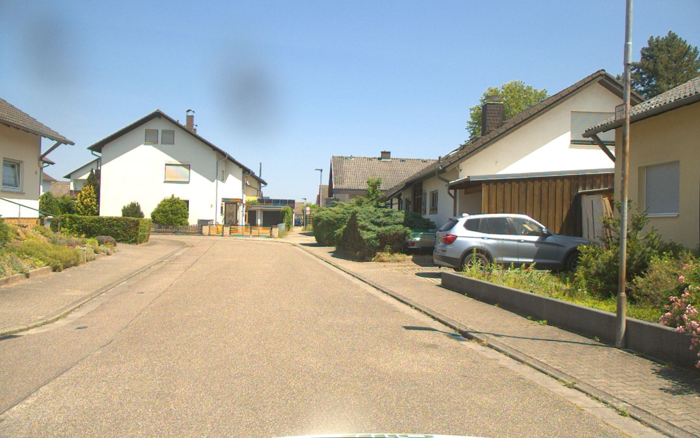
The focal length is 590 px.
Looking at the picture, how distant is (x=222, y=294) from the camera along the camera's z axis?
467 inches

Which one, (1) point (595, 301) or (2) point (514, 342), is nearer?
(2) point (514, 342)

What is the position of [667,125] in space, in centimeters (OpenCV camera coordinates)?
(731, -202, 1381)

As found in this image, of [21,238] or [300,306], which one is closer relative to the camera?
[300,306]

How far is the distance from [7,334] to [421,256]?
52.9 ft

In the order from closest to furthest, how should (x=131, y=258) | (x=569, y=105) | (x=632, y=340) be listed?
1. (x=632, y=340)
2. (x=131, y=258)
3. (x=569, y=105)

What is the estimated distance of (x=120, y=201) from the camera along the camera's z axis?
4774 centimetres

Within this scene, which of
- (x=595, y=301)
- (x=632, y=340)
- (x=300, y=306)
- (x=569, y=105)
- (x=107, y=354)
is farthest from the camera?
(x=569, y=105)

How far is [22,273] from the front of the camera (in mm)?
13070

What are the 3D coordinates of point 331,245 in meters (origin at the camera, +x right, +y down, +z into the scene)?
(-1.38, 1.62, 33.26)

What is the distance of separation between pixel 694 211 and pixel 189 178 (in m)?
41.2

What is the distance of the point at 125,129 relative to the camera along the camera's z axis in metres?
47.1

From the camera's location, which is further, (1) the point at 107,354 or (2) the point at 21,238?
(2) the point at 21,238

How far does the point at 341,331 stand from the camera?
8.10 meters

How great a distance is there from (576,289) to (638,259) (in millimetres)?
1205

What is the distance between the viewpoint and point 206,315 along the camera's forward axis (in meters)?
9.20

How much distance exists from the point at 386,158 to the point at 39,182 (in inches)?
1431

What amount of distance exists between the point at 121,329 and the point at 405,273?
10.3 m

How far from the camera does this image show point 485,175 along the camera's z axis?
62.1ft

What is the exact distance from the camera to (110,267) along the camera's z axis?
17318mm

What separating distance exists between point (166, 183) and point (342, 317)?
137 feet

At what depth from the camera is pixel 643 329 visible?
23.5ft

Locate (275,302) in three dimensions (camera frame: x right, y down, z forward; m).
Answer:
(-1.48, 1.54, 10.88)
